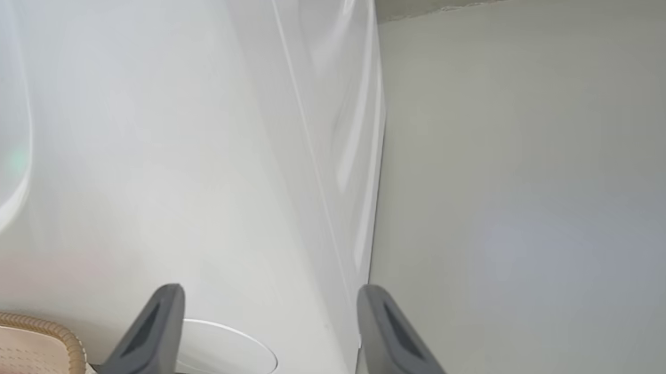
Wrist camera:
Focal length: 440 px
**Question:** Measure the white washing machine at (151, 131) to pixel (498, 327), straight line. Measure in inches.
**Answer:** 13.1

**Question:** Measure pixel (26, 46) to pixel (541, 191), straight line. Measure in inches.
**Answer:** 18.8

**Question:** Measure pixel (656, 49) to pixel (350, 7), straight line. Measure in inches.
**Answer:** 18.5

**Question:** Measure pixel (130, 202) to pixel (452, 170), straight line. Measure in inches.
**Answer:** 16.4

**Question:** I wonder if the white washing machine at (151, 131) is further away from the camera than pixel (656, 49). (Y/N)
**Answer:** N

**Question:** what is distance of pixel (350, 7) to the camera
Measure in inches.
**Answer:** 14.6

